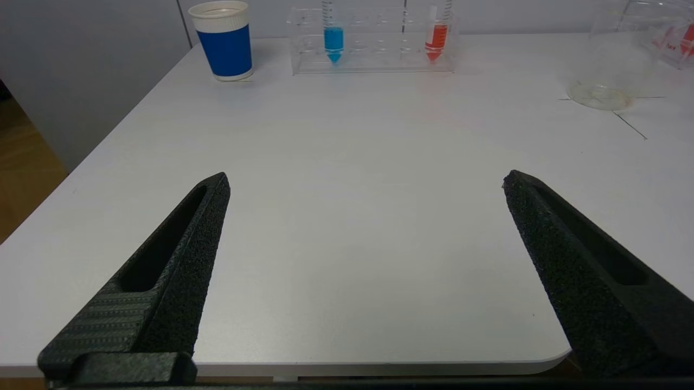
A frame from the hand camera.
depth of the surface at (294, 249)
10.6 in
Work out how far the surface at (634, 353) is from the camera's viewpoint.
2.6 in
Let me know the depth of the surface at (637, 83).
17.9 in
